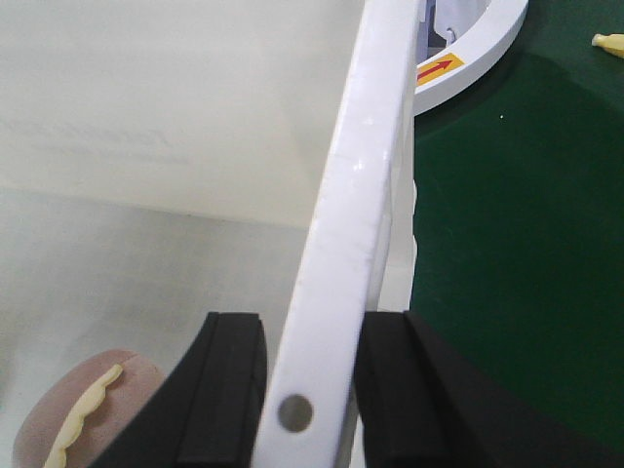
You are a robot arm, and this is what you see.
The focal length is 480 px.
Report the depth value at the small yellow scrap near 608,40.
0.537 m
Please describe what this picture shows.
A close view from a gripper-mounted camera shows a long white object between two dark fingers, with pale surfaces on the left, a dark green surface on the right, and a pinkish rounded object at the lower left.
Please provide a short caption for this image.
Close view of a gripper at work
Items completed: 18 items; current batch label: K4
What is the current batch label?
The current batch label is K4.
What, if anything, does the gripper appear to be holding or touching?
A long, glossy white strip or bar
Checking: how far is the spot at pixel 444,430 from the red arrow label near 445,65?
0.498 m
